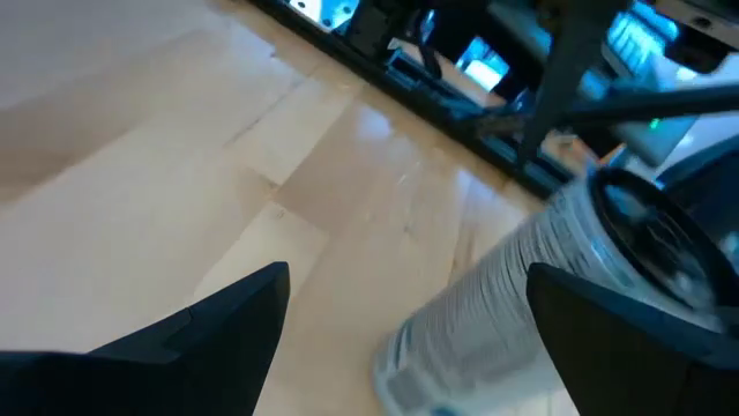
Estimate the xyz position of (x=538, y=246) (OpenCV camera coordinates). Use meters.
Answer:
(0.055, 0.012, 0.124)

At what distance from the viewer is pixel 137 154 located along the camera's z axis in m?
0.222

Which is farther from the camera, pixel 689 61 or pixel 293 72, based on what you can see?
pixel 293 72

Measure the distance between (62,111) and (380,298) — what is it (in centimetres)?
21.9

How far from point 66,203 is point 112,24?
163mm

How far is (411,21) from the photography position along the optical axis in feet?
1.215

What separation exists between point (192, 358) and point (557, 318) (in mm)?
81

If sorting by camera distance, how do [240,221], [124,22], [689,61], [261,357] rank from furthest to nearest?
[124,22] → [240,221] → [689,61] → [261,357]

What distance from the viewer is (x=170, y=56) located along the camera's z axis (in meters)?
0.281

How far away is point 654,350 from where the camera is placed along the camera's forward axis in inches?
2.48

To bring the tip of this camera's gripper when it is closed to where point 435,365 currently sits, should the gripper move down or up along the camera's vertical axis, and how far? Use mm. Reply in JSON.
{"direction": "down", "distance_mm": 49}

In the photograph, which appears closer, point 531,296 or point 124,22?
point 531,296

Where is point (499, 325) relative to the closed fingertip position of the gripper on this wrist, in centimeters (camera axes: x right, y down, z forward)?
(3.6, 2.3, 2.8)

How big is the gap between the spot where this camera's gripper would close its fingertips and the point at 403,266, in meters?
0.159

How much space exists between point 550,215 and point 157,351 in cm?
11.8

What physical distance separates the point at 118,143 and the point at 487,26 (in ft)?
1.875

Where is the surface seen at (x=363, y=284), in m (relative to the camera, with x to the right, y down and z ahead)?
(-0.006, 0.047, 0.242)

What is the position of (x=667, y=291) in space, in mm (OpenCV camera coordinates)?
(83, 22, 103)

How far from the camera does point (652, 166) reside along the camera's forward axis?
51.0 cm

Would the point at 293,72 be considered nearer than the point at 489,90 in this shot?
Yes

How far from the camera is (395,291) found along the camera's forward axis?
0.823 feet

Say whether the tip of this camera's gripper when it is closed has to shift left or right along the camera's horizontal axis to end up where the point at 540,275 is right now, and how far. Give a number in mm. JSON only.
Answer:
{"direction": "right", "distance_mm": 35}

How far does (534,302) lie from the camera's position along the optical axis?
10.4 centimetres

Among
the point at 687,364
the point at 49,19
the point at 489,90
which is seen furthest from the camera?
the point at 489,90

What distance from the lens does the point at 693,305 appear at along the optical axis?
104 millimetres

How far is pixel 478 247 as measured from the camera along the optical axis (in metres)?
0.319

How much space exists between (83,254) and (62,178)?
0.048 metres
